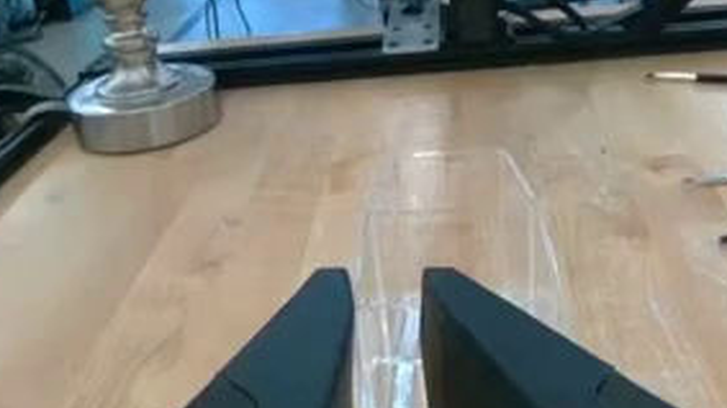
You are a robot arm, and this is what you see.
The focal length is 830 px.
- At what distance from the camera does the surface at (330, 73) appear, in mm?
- 779 millimeters
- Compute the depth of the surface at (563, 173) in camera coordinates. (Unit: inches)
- 21.7 inches
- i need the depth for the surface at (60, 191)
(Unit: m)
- 0.609 meters
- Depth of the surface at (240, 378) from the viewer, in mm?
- 74 millimeters
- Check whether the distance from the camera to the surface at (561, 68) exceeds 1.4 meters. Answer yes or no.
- no
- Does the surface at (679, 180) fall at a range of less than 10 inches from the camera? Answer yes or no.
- no
